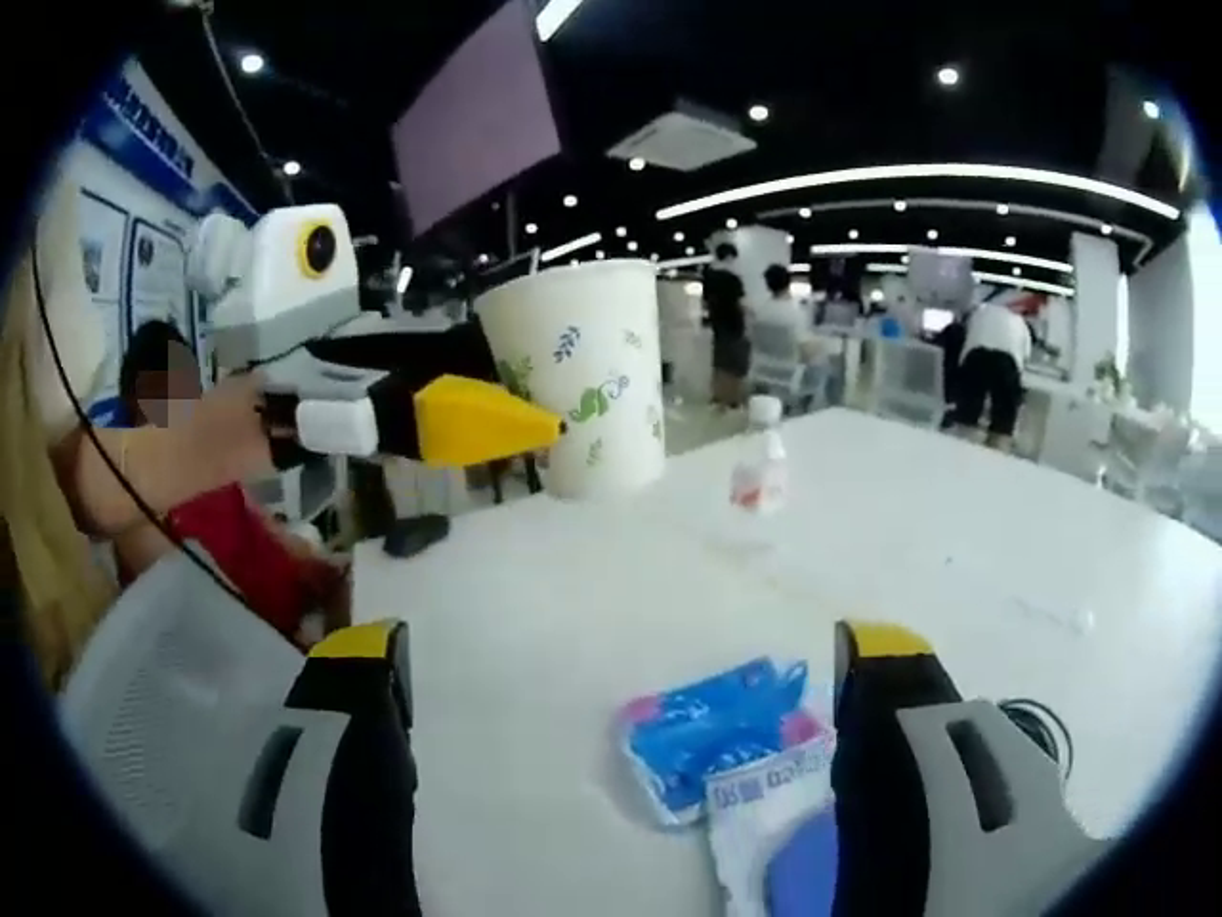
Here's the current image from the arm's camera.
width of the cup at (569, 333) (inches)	2.1
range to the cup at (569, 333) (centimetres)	12.9
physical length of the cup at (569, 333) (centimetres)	8.2
